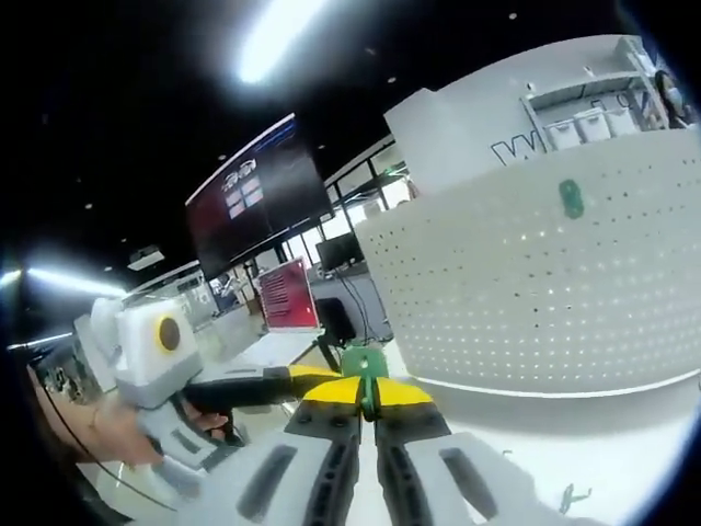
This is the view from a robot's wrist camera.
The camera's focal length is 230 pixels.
The camera sees pixel (472, 114) at a depth of 2.03 m.
The scene depth at pixel (531, 326) is 0.26 m.
The z-distance from the camera to pixel (265, 388) is 0.16 m.
Seen from the camera, pixel (238, 136) lies at a depth of 2.13 m.
The distance between the lens and pixel (322, 276) is 3.19 m.
Along the camera's viewing axis, pixel (229, 292) is 4.47 m out.
The distance between the lens and pixel (320, 427) is 0.06 m.
The real-world distance between pixel (322, 276) and pixel (238, 136) is approximately 2.20 m.
